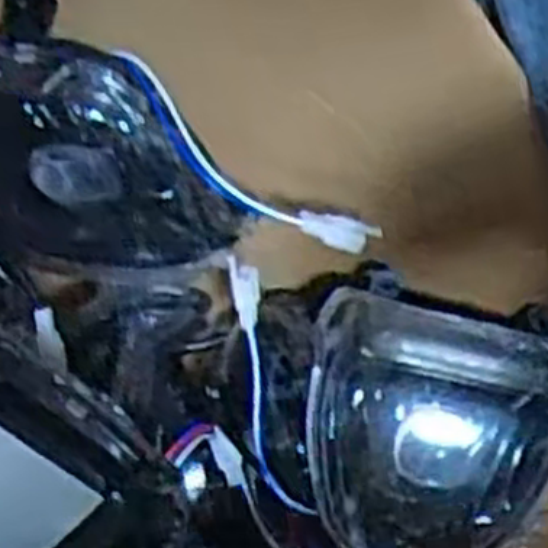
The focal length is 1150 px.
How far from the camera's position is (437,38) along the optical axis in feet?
1.473

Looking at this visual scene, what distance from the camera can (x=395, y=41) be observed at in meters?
0.456

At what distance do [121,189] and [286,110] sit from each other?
0.272ft

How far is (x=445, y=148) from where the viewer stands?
19.43 inches

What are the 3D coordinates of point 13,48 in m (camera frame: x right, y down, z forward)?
(-0.108, -0.093, 0.503)

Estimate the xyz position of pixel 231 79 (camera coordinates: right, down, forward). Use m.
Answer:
(-0.018, -0.084, 0.521)

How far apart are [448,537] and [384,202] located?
0.166m

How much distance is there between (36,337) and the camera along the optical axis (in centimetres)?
54.0

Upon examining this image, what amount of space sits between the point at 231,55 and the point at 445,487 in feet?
0.734

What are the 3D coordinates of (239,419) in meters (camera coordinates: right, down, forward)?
(-0.019, 0.080, 0.628)

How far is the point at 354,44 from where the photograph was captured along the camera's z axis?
46.6 cm

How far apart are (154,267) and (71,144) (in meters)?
0.074

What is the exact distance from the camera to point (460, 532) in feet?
1.798

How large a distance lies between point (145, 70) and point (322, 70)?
0.244 feet

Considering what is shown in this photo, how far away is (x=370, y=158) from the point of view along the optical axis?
516 mm

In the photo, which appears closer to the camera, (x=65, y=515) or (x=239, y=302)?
(x=65, y=515)

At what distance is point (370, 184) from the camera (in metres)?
0.527

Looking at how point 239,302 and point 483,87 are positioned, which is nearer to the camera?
point 483,87

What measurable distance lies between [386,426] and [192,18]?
204 mm

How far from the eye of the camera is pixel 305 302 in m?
0.597

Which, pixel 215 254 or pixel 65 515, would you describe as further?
pixel 215 254
